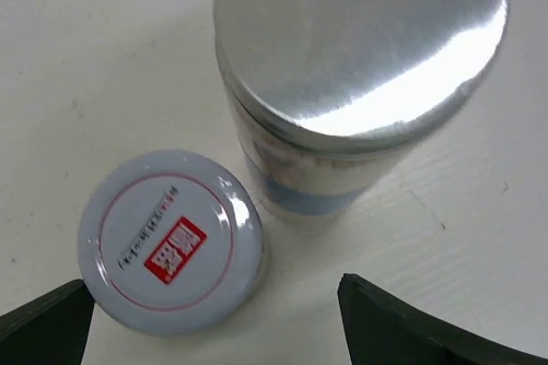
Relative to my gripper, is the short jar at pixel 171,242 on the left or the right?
The answer is left.
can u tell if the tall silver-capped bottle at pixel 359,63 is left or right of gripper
Right.
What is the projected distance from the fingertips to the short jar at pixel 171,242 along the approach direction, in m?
Around 0.006 metres forward.
